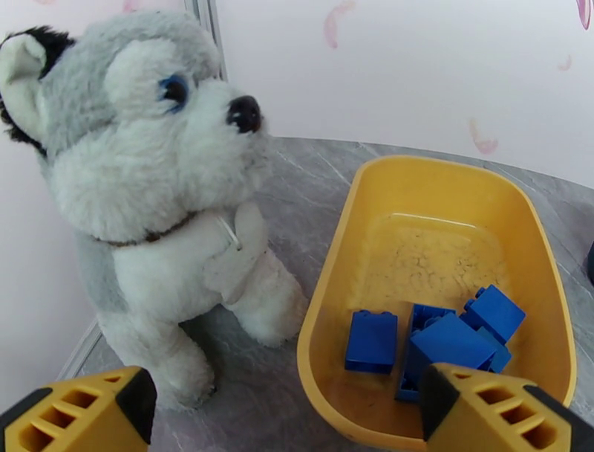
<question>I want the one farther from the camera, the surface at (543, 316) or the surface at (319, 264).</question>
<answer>the surface at (319, 264)</answer>
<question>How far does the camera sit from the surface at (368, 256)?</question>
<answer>approximately 26.5 cm</answer>
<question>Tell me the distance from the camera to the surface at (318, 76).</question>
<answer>approximately 40.5 cm</answer>
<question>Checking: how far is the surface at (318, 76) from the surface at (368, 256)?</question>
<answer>approximately 28.1 cm</answer>
